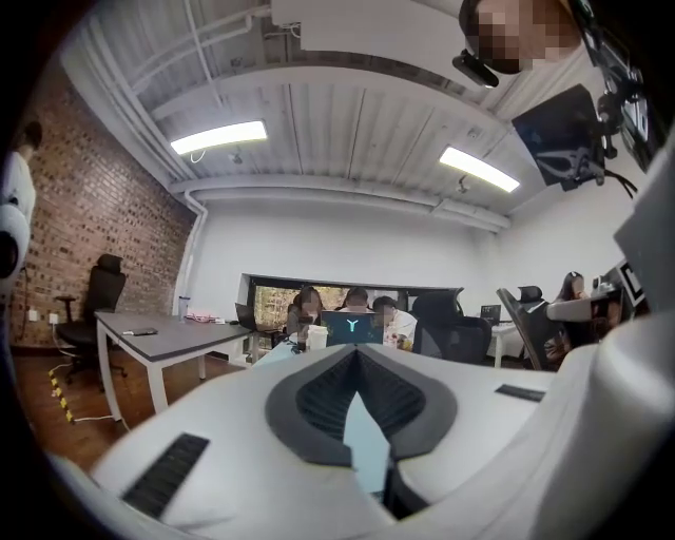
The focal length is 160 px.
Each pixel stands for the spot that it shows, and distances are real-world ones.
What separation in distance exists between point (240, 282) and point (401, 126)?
2775mm

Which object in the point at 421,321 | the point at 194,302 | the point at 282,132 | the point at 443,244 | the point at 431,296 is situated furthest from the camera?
the point at 443,244

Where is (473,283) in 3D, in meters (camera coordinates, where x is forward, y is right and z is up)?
(2.397, 2.362, -0.262)

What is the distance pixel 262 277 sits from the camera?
2.28m

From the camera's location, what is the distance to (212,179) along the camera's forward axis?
5.477 feet

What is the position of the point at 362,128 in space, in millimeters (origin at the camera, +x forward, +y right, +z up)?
(1413, 222, 1556)

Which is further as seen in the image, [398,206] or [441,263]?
[441,263]

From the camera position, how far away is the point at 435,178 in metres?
2.00

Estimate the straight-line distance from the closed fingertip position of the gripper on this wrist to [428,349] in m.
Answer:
0.78

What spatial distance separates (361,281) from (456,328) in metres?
1.64

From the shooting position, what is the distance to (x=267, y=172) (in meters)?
2.06

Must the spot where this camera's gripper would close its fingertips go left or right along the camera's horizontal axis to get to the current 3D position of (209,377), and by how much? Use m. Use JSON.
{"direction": "left", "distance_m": 1.482}

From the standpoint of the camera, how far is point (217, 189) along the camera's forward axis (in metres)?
1.82

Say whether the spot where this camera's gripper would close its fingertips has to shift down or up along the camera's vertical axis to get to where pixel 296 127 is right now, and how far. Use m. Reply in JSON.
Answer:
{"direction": "up", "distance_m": 1.644}

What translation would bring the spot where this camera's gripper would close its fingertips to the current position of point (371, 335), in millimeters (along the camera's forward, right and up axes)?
(714, 154, -315)

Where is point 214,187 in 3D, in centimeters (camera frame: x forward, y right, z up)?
(167.0, -172.1, 110.4)

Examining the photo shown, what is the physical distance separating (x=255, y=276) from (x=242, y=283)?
8.55 inches

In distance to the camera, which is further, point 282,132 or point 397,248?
point 397,248

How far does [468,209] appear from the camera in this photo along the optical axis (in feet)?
6.44

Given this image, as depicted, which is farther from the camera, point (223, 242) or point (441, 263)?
point (441, 263)

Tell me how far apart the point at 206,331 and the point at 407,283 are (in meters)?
2.36

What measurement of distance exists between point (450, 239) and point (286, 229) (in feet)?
9.00

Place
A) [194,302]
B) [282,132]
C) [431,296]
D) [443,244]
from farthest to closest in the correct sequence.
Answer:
[443,244] > [194,302] > [282,132] > [431,296]

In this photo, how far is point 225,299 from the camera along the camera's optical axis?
191.0 centimetres

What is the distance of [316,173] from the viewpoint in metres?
2.14

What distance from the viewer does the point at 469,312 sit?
229.9 centimetres

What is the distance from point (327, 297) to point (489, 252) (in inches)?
130.19
